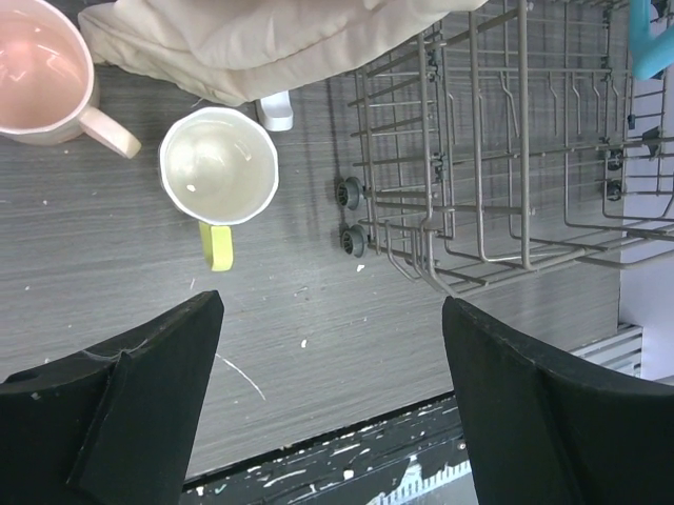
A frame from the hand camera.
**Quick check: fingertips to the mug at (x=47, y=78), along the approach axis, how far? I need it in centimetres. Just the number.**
23.2

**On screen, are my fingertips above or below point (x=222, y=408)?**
above

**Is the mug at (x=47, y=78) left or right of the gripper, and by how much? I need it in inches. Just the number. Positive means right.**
-9.0

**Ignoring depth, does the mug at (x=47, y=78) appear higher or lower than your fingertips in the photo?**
higher

